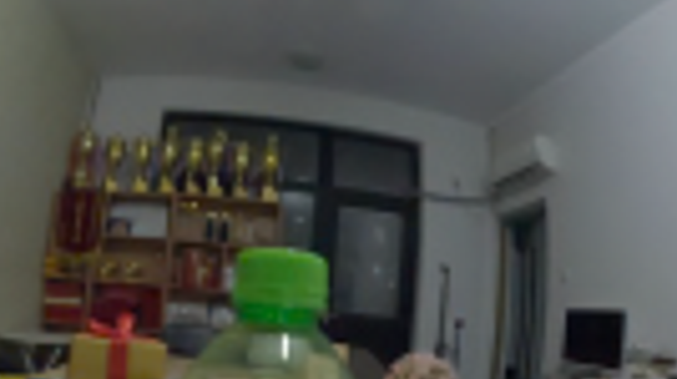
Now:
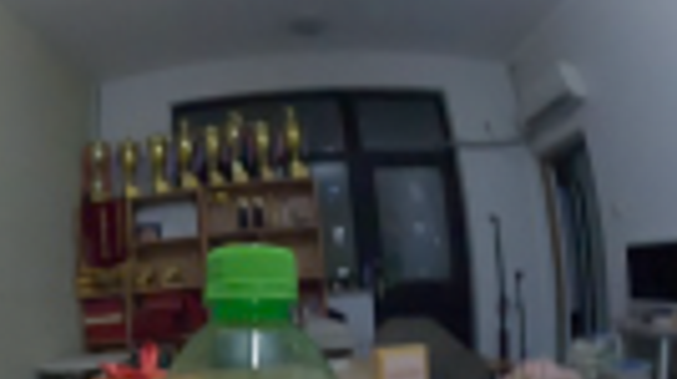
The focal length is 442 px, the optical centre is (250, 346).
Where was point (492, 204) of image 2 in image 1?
[446, 255]
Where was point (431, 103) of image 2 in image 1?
[407, 153]
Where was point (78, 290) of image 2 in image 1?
[44, 269]
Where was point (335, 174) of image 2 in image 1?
[303, 204]
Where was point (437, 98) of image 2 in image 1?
[413, 149]
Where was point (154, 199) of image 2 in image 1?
[130, 197]
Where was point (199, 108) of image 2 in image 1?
[189, 119]
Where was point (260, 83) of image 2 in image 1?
[250, 106]
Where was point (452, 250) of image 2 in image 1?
[399, 291]
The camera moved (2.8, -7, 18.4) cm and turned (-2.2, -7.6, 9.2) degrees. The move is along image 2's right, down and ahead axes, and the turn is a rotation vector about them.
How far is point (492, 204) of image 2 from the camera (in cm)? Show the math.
In image 1: (446, 255)
Lens distortion: too large to triangulate
Estimated depth ≈ 314.7 cm
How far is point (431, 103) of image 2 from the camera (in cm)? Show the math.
In image 1: (407, 153)
Lens distortion: too large to triangulate
Estimated depth ≈ 314.6 cm
